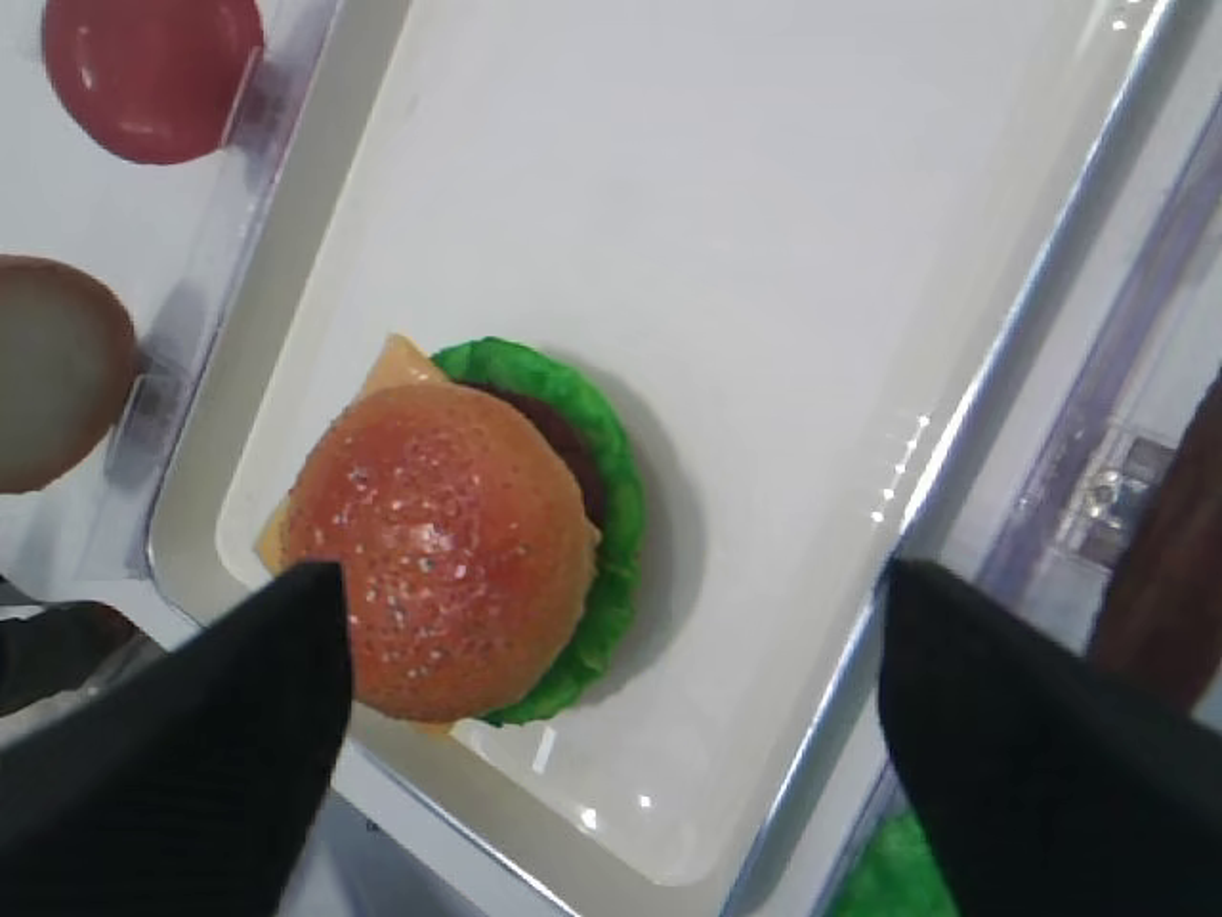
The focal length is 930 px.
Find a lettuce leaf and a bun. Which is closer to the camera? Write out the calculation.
Lettuce leaf: pixel (503, 363), depth ~ 29.4 cm
Bun: pixel (447, 511), depth ~ 23.7 cm
Compare the depths: 23.7 < 29.4
Closer to the camera: bun
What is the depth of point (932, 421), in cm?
25.9
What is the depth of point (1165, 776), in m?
0.070
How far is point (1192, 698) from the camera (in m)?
0.161
